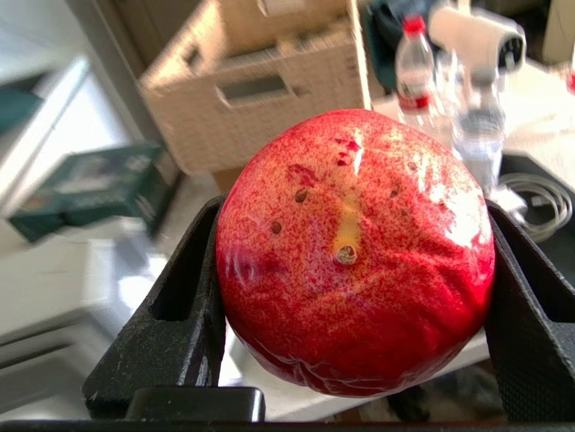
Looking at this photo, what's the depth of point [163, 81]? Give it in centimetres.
~55.8 cm.
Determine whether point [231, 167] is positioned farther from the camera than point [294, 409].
Yes.
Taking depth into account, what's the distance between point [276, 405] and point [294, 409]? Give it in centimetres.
~2.2 cm.
